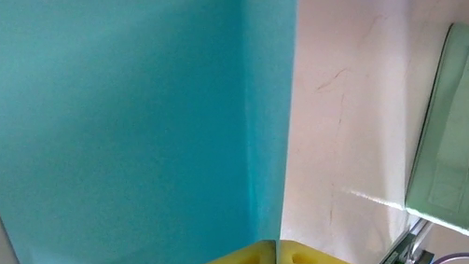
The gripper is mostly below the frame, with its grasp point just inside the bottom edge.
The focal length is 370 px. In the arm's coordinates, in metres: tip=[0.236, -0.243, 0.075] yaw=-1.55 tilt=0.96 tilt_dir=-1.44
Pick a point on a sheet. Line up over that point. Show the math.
Sheet: pixel (130, 114)
Going straight down, the gripper lands at: (133, 189)
Offset right in the picture ≈ 0.004 m
Offset up in the picture ≈ 0.027 m
Picture right, in the arm's axes = (cos(yaw), sin(yaw)) = (cos(-1.55), sin(-1.55)) = (0.021, -1.000)
Picture up, in the arm's axes = (-sin(yaw), cos(yaw)) = (1.000, 0.021)
Move = offset right × picture right + offset up × picture up = 0.004 × (0.021, -1.000) + 0.027 × (1.000, 0.021) = (0.027, -0.003) m
Goal = tip + move = (0.236, -0.243) + (0.027, -0.003) = (0.263, -0.246) m
Length of the move = √(0.027² + (-0.003)²) = 0.027 m
Lined up to begin with (within 0.02 m)? 0.027 ≥ 0.02, so no
